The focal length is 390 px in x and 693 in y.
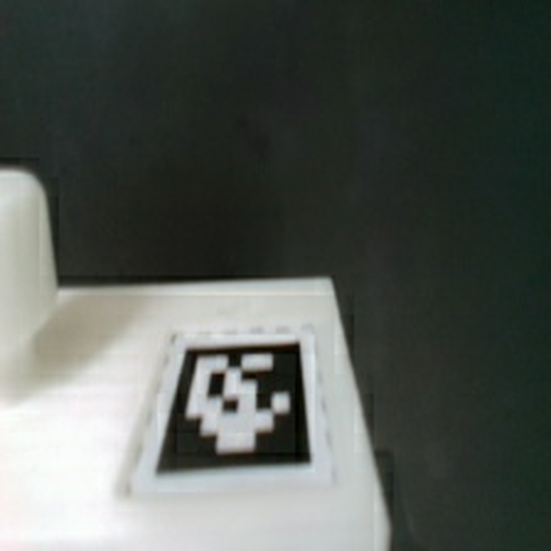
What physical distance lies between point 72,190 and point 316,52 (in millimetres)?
88

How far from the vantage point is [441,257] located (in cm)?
14.6

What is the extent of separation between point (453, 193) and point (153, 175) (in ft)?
0.35

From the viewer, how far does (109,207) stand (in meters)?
0.14

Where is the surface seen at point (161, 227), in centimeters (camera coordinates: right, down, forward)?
(-4.2, -0.9, 13.9)

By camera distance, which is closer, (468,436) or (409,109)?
(409,109)

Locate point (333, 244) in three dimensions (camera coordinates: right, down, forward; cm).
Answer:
(2.0, -0.5, 14.3)

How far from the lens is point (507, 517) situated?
0.553 ft

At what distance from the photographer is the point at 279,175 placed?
0.452 feet

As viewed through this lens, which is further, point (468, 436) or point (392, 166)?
point (468, 436)

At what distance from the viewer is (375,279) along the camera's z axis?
0.15m

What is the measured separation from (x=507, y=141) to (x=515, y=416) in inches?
2.56

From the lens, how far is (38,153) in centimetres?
13.3

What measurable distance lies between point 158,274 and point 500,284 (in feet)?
0.42

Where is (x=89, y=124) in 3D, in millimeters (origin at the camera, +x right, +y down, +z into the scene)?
(-64, -28, 132)

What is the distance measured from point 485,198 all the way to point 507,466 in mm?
68

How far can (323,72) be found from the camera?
0.433 ft

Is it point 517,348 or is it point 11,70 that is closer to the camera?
point 11,70

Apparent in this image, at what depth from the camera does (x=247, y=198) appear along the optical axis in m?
0.14

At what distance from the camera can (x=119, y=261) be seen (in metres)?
0.14
